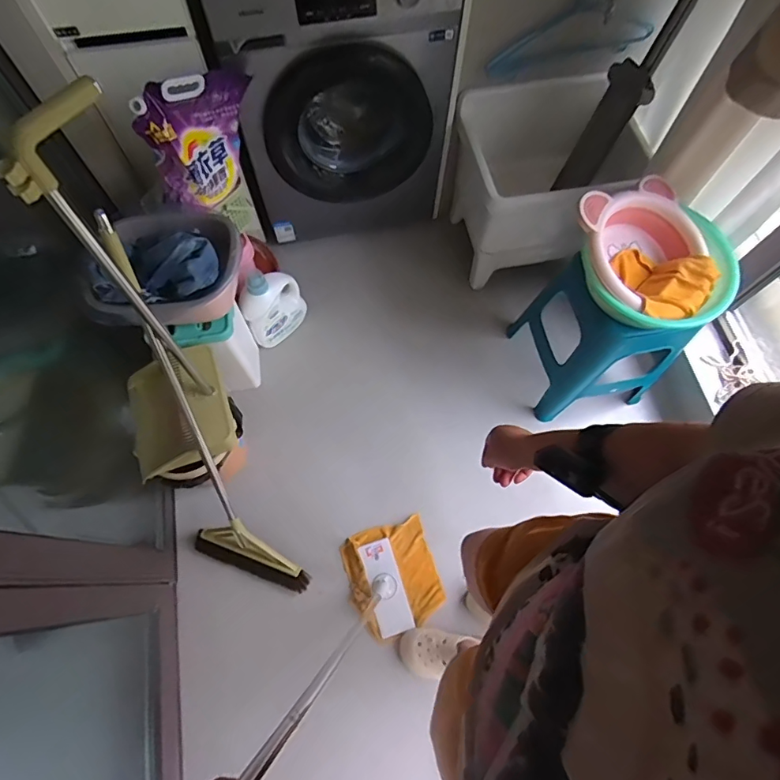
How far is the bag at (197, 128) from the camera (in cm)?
120.1
